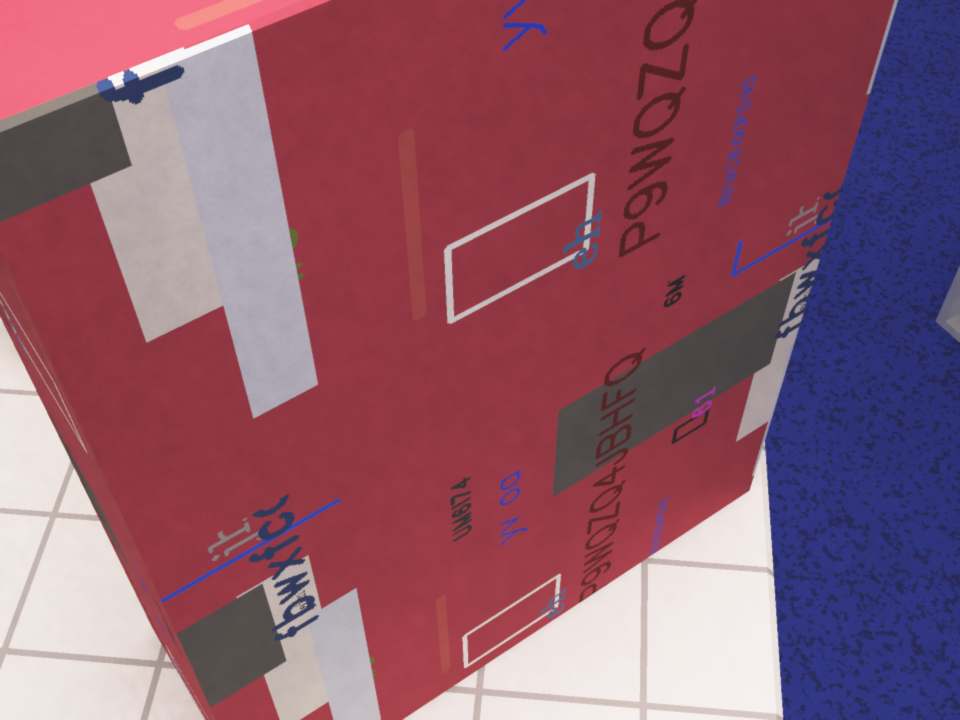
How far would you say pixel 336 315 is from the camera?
17.6cm

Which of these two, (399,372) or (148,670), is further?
(148,670)

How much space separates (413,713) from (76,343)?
6.84 inches

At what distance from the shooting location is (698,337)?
0.251m

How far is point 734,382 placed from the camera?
27.8cm

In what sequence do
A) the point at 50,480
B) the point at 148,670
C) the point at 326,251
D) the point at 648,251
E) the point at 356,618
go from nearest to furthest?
the point at 326,251
the point at 648,251
the point at 356,618
the point at 148,670
the point at 50,480

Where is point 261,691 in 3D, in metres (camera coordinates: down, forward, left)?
(0.066, 0.239, 0.043)

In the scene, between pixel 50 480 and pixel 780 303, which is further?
pixel 50 480

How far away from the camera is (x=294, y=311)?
0.169m

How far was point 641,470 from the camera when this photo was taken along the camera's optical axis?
10.99 inches

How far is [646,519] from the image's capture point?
30.1 centimetres

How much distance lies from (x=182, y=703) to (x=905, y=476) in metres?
1.286

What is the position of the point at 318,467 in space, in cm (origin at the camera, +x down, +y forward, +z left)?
(1.8, 19.9, 2.7)

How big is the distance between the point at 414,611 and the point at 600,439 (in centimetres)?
5.4

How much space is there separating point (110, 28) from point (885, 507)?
139.8 centimetres

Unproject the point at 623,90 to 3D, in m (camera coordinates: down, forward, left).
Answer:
(-0.040, 0.181, -0.022)

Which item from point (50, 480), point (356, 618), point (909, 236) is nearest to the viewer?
point (356, 618)

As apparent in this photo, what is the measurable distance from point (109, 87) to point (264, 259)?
0.036 m

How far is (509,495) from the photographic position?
0.247 meters

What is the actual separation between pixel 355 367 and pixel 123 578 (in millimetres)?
162

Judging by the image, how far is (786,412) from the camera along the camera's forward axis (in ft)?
4.932

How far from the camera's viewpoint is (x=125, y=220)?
141 millimetres
